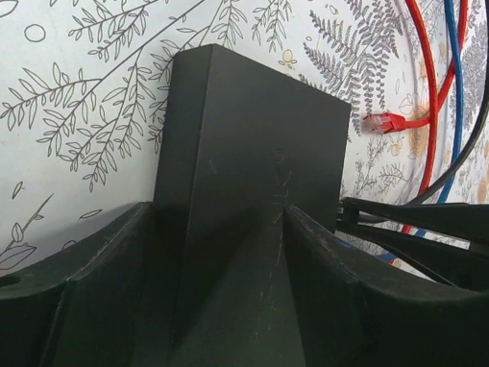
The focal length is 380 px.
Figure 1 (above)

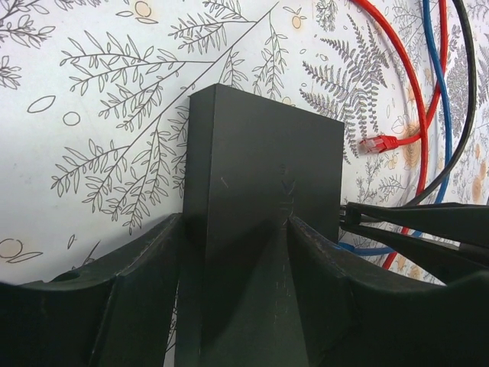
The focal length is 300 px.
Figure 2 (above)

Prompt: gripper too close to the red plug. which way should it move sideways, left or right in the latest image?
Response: left

